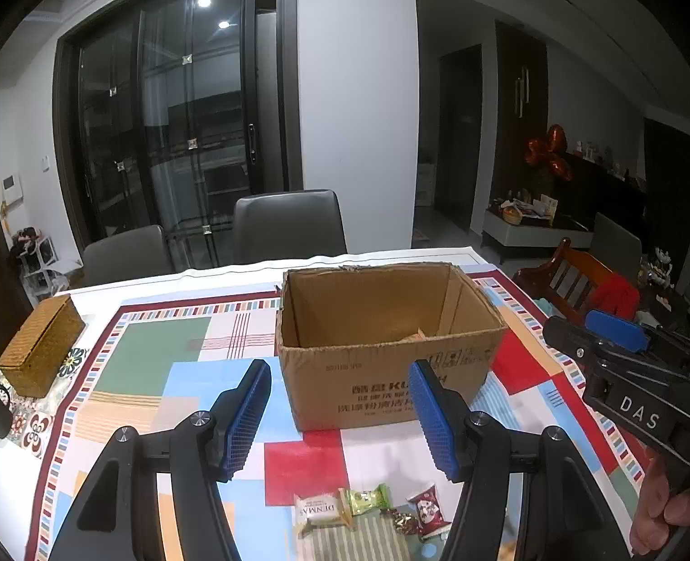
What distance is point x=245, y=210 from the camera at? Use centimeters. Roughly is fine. 90cm
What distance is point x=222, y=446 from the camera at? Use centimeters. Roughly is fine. 6cm
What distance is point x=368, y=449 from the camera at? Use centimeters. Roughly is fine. 29cm
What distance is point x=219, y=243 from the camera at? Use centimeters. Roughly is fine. 154cm
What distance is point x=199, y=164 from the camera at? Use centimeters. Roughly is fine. 126cm
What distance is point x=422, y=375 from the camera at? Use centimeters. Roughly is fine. 10cm
